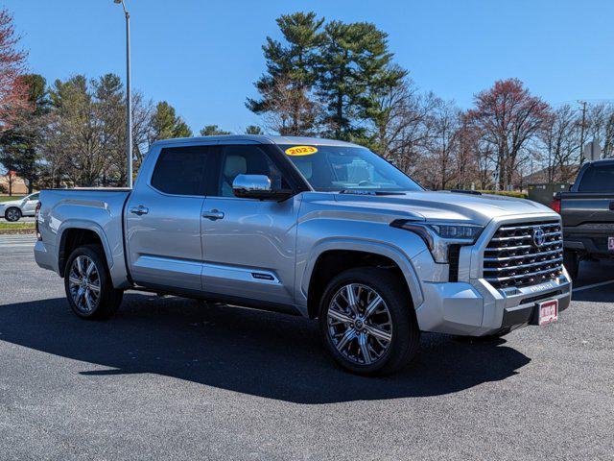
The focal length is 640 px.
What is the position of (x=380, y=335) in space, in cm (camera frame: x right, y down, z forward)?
(55, 79, 482)

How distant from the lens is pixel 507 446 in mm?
3617

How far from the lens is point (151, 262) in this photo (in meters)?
6.34

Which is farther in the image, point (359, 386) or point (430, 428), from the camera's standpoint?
point (359, 386)

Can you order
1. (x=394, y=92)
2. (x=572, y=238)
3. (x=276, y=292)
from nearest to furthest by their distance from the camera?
(x=276, y=292)
(x=572, y=238)
(x=394, y=92)

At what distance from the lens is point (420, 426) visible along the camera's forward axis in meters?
3.89

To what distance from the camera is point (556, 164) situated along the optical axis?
247 feet

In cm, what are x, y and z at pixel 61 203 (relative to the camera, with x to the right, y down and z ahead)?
(-283, -32, 736)

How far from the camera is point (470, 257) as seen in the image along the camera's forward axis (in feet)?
14.7

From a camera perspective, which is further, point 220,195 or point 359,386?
point 220,195

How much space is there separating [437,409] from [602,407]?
1.13 meters

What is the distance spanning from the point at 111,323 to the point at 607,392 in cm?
490

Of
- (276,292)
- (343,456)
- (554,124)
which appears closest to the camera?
(343,456)

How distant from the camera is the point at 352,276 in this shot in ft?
16.2

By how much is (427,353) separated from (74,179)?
4777 cm

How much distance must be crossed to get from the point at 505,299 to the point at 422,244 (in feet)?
2.30

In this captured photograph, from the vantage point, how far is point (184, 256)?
6.05m

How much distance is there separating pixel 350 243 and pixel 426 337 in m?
1.91

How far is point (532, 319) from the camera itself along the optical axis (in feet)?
15.7

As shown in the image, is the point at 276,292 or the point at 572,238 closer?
the point at 276,292

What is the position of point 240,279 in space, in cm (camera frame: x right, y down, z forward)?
(-58, 43, 558)

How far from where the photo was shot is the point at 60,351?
5.67m

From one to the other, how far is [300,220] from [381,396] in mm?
1556
